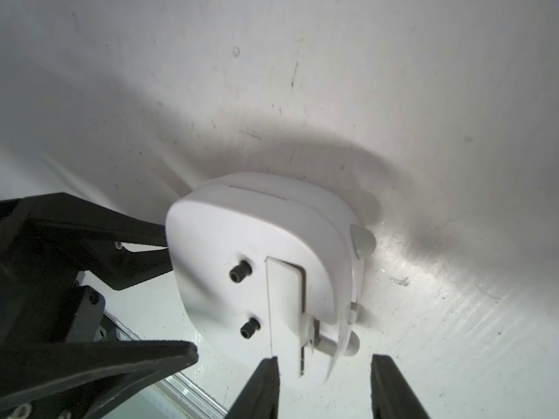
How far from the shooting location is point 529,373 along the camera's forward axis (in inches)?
4.18

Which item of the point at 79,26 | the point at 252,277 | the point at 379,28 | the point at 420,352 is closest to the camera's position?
the point at 379,28

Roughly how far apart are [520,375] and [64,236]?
232 millimetres

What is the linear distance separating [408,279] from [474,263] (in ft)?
0.090

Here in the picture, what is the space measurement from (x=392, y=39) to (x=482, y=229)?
0.241 ft

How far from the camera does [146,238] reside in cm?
15.5

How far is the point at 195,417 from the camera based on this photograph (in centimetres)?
32.0

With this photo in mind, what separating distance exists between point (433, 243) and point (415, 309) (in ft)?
0.118

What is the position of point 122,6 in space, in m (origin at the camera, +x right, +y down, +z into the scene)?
(-0.079, -0.096, 0.139)

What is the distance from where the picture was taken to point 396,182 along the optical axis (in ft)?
0.343

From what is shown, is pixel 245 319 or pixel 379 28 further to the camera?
pixel 245 319

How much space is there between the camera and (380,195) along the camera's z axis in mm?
110

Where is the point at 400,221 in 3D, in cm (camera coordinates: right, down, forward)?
(5.3, 0.5, 11.0)

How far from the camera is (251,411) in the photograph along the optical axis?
65 millimetres

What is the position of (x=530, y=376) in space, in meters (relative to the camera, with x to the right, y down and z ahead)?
(0.110, 0.068, 0.106)

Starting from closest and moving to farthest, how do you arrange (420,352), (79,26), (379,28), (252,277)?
(379,28) → (252,277) → (420,352) → (79,26)

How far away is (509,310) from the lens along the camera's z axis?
0.101m

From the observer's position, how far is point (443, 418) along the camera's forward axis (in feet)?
0.451

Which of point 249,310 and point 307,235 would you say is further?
point 249,310

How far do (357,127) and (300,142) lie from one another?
1.03 inches

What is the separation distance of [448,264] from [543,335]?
0.044 metres

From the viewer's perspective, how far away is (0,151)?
28.3 cm

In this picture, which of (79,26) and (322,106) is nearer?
(322,106)
